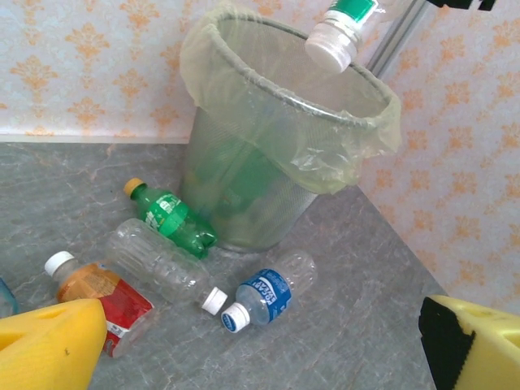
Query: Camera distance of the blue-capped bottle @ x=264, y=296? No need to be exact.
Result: about 405 mm
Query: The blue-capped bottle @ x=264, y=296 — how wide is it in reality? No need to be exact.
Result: about 60 mm
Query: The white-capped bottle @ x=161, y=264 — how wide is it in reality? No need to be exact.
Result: about 58 mm
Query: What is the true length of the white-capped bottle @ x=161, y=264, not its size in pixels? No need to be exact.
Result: about 164 mm
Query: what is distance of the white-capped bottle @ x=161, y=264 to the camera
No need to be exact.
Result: about 391 mm
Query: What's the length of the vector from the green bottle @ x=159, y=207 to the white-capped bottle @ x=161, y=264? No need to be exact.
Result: about 92 mm
